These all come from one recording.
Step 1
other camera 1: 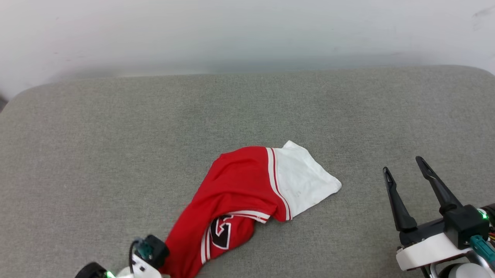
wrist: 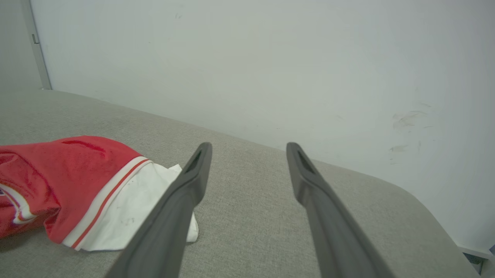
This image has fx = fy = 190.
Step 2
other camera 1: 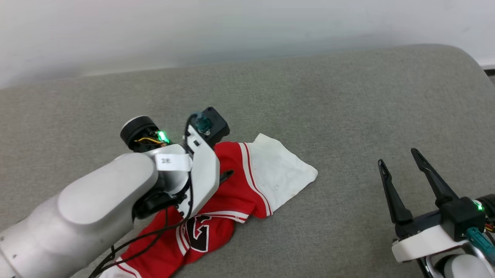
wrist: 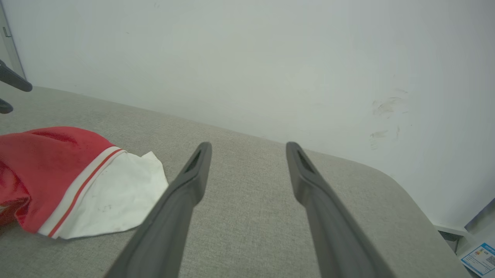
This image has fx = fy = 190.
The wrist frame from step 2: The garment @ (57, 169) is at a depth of 202 mm.
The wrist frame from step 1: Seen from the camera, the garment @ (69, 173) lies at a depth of 198 mm.
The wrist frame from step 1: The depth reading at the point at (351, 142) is 595 mm.
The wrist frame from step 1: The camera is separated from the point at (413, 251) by 262 mm.
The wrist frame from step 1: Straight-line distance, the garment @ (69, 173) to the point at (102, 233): 75 mm.
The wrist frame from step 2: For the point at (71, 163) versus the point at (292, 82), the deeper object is the point at (292, 82).
